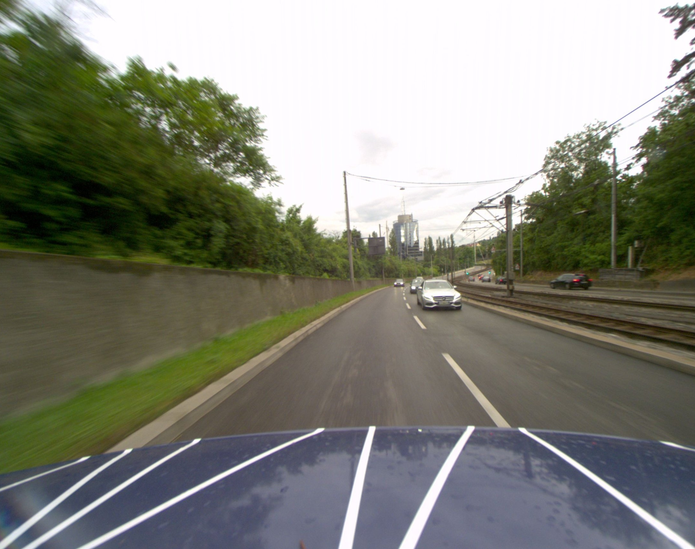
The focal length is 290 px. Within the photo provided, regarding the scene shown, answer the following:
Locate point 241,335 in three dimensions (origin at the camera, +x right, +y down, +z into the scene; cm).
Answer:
(-253, 150, 732)

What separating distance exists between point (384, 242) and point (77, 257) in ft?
119

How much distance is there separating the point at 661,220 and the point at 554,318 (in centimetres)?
1573

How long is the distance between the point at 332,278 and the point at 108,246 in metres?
17.1

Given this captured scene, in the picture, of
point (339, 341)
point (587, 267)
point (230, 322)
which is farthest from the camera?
point (587, 267)

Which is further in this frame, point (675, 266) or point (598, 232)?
point (598, 232)

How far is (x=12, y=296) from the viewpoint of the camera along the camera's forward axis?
3.29 meters

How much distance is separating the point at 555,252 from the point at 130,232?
39.6 meters

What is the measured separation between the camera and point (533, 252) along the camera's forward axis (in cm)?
4213

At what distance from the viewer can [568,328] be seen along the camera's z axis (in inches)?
306

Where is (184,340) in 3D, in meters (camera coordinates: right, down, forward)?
(-2.95, 1.21, 5.60)

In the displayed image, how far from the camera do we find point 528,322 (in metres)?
8.78

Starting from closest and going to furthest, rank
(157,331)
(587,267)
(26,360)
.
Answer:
(26,360) → (157,331) → (587,267)

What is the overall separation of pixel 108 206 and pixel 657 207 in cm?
2928

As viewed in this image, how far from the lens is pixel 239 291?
7.86 metres

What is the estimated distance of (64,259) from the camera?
215 inches

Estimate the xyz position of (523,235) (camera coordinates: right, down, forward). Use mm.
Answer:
(30721, -6688, 48151)

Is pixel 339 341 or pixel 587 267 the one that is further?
pixel 587 267

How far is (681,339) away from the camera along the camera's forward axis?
667cm

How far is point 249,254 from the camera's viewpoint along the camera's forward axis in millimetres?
11758

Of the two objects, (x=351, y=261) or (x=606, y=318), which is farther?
(x=351, y=261)

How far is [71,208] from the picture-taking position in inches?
212

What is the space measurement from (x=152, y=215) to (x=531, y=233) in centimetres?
6194
